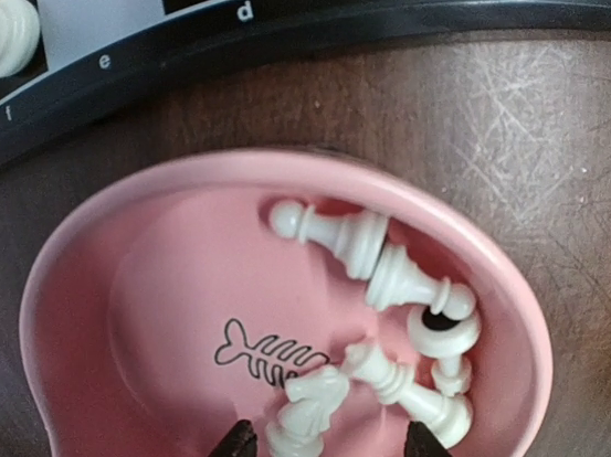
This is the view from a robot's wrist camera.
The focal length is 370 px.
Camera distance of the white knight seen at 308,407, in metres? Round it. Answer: 0.09 metres.
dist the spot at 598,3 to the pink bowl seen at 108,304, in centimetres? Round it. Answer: 15 centimetres.
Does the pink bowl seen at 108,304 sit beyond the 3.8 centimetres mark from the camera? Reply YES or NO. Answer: YES.
